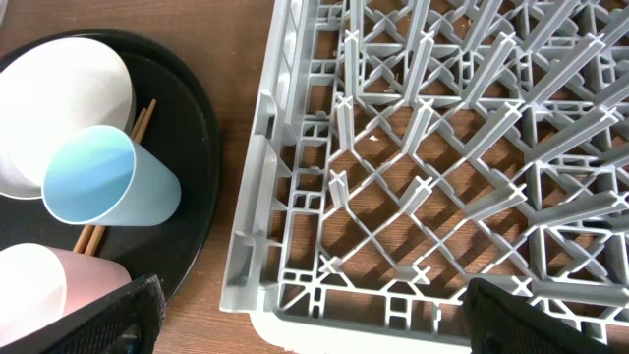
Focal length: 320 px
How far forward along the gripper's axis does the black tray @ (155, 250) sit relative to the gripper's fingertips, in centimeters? 17.1cm
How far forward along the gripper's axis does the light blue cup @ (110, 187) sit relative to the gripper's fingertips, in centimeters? 18.0cm
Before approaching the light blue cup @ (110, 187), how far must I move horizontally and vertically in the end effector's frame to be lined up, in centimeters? left: 18.1cm and down: 5.5cm
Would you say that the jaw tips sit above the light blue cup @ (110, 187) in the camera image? no
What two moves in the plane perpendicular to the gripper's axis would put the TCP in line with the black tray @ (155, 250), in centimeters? left: 14.8cm and down: 11.7cm
